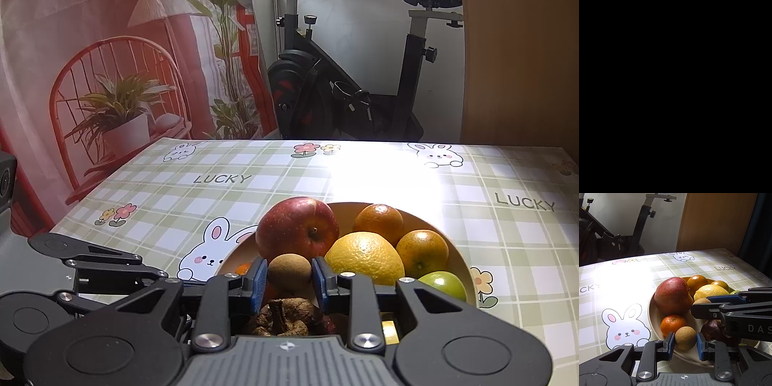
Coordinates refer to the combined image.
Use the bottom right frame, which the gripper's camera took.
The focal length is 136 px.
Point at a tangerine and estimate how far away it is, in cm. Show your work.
Position in the image: (672, 323)
Opposite edges: (660, 329), (684, 318)
Size in pixels = √((684 - 660)² + (329 - 318)²) = 26 px
Physical size ≈ 3.6 cm
Distance from the camera = focal length · physical size / size in pixels = 136 · 3.6 / 26 = 18.8 cm
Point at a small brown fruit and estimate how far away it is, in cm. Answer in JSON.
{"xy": [684, 337], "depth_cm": 14.1}
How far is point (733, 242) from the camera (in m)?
0.597
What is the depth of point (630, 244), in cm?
85.8
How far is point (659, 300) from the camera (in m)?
0.200
